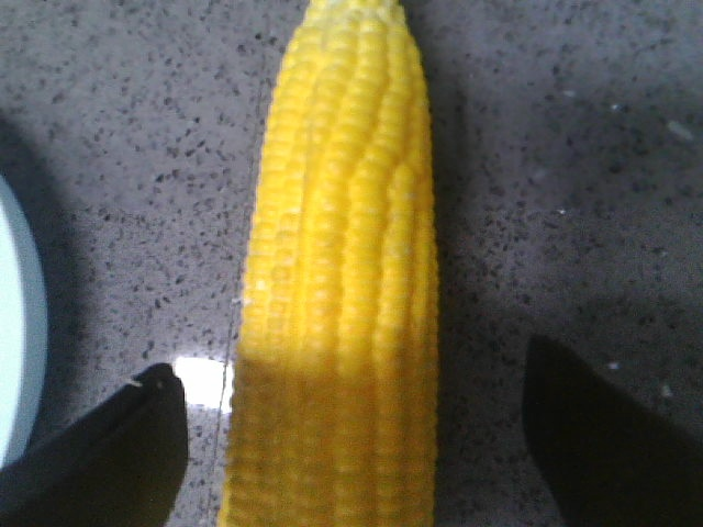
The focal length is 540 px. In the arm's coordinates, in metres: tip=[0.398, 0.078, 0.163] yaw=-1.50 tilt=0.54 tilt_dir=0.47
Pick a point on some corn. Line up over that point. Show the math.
Corn: pixel (333, 447)
Spot straight below the gripper: (361, 399)
Offset right in the image ~ -0.006 m
Offset up in the image ~ -0.010 m
Image right, in the arm's axes = (cos(yaw), sin(yaw)) = (cos(-1.50), sin(-1.50)) = (0.071, -0.997)
Image up, in the arm's axes = (-sin(yaw), cos(yaw)) = (0.997, 0.071)
Move = offset right * image right + offset up * image up = -0.006 * (0.071, -0.997) + (-0.010) * (0.997, 0.071) = (-0.010, 0.005) m
Goal = tip + move = (0.398, 0.078) + (-0.010, 0.005) = (0.388, 0.083) m
Length of the move = sqrt((-0.010)**2 + 0.005**2) = 0.011 m
Lined up before moving (within 0.02 m)? 0.011 < 0.02, so yes
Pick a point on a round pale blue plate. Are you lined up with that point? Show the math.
Round pale blue plate: pixel (23, 301)
Spot straight below the gripper: (361, 399)
Offset right in the image ~ -0.110 m
Offset up in the image ~ 0.025 m
Image right, in the arm's axes = (cos(yaw), sin(yaw)) = (cos(-1.50), sin(-1.50)) = (0.071, -0.997)
Image up, in the arm's axes = (-sin(yaw), cos(yaw)) = (0.997, 0.071)
Move = offset right * image right + offset up * image up = -0.110 * (0.071, -0.997) + 0.025 * (0.997, 0.071) = (0.017, 0.111) m
Goal = tip + move = (0.398, 0.078) + (0.017, 0.111) = (0.415, 0.189) m
Length of the move = sqrt(0.017**2 + 0.111**2) = 0.112 m
Lined up (within 0.02 m)? 0.112 >= 0.02, so no
